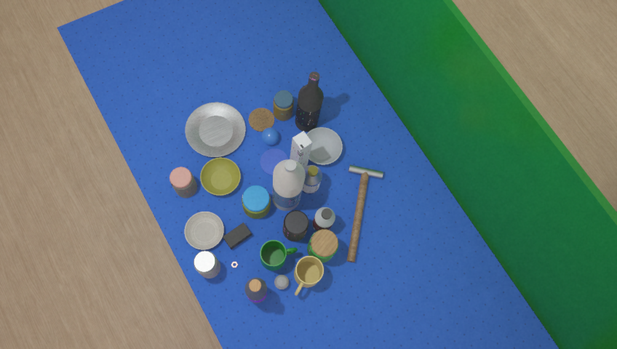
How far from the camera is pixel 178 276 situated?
7.308 feet

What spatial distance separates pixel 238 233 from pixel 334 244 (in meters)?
0.29

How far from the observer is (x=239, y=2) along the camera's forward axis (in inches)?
69.34

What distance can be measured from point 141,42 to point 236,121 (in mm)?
447

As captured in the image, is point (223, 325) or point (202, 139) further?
point (202, 139)

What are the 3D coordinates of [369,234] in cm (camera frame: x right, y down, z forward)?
(19.0, 18.8, 152.9)

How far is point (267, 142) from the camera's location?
1558 mm

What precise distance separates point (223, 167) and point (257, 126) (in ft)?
0.58

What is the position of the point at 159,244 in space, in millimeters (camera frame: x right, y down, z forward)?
(-691, 326, 2266)

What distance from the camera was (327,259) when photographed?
1437 millimetres

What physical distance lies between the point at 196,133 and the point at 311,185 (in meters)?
0.42

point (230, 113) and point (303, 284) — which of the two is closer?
point (303, 284)

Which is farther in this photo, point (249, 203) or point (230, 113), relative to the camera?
point (230, 113)

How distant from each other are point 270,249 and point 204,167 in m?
0.33

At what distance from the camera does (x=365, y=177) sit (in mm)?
1561

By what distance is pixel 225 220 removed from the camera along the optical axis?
1507 mm

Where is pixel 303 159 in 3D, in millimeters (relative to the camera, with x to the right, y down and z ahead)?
(-14, -45, 1485)

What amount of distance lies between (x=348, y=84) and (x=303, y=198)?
1.440 ft

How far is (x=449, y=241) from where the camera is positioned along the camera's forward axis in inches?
60.76

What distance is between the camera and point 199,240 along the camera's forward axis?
1478 mm

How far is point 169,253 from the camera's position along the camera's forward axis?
7.405 feet
